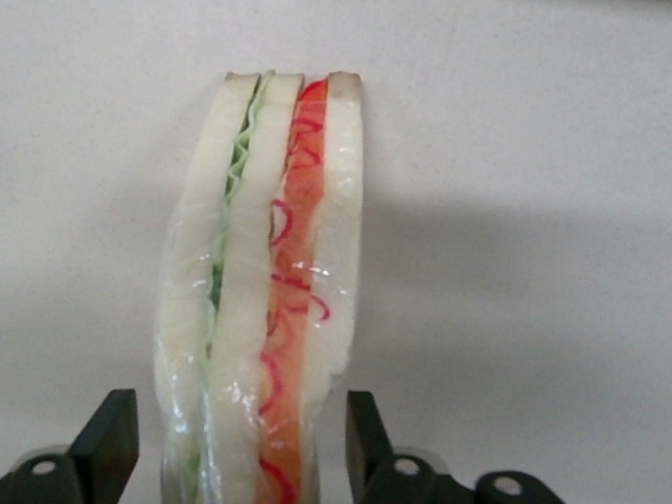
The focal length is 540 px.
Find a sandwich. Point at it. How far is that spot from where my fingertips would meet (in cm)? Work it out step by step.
Where the fingertips would meet: at (244, 411), depth ~ 16.3 cm
Sandwich: at (258, 315), depth ~ 12.2 cm
Forward = object depth - fingertip depth = 12.2 - 16.3 = -4.1 cm
Right of the fingertips ~ 0.6 cm
Down from the fingertips ~ -3.5 cm
Distance = sqrt(forward**2 + right**2 + down**2) = sqrt((-4.1)**2 + 0.6**2 + (-3.5)**2) = 5.4 cm
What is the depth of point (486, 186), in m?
0.190
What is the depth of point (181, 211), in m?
0.138
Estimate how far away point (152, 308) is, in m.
0.209
